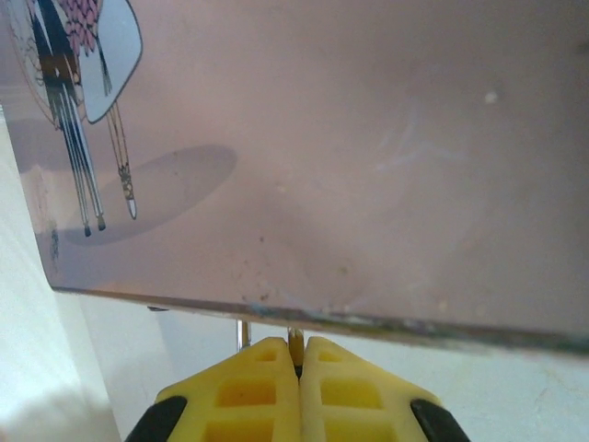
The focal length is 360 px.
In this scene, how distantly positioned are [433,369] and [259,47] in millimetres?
120

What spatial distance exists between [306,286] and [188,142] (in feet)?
0.129

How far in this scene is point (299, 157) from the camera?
61mm

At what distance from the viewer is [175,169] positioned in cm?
8.1

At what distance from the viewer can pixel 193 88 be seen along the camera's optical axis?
0.235ft

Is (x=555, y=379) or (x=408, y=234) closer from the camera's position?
(x=408, y=234)

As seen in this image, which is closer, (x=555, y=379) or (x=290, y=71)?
(x=290, y=71)

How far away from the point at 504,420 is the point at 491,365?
0.060ft

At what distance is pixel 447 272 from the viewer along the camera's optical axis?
50mm

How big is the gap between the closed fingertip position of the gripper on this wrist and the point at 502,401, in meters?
0.070

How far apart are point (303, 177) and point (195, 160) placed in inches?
1.08

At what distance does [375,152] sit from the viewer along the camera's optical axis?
0.053 metres

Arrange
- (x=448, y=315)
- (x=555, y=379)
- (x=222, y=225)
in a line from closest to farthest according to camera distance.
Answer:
(x=448, y=315), (x=222, y=225), (x=555, y=379)

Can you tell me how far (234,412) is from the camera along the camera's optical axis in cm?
5.9

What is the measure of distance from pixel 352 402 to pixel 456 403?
7.9 cm

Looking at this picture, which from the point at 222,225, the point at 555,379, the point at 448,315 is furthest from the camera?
the point at 555,379

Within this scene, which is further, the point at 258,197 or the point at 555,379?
the point at 555,379

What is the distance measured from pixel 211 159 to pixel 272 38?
0.087 feet

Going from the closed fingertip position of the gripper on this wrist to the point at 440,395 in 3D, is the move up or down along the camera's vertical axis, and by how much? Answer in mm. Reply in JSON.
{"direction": "down", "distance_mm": 29}

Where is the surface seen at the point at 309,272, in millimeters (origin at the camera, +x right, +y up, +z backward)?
(3, -9, -64)

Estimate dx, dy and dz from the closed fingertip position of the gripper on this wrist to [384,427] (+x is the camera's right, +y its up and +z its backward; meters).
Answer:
(0.013, 0.000, 0.036)

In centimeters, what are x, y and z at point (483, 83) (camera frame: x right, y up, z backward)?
(2.3, 1.7, -4.3)

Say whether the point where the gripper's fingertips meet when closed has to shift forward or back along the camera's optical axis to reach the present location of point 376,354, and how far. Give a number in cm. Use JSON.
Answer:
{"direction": "forward", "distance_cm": 5.1}

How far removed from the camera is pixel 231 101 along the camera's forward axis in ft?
0.219

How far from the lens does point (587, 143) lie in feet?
0.126

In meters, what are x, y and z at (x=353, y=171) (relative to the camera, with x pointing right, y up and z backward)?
(0.009, 0.008, -0.056)

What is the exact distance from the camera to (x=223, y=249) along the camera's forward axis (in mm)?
76
